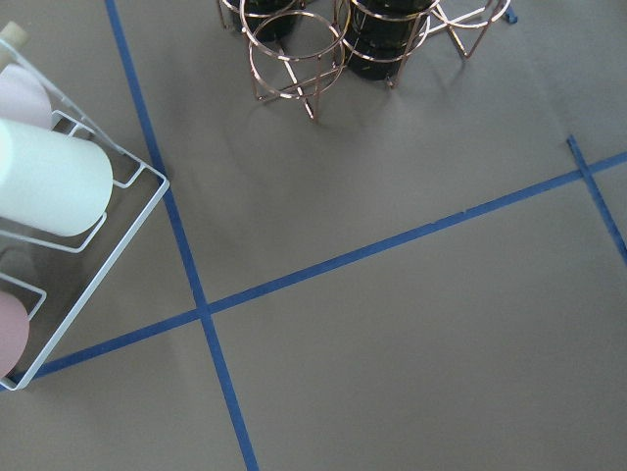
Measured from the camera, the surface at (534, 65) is 50.3 centimetres away.
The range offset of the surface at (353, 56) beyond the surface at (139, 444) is 6.5 centimetres.
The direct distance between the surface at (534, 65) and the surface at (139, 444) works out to 55.1 centimetres.
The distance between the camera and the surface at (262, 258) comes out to 43.7 centimetres.
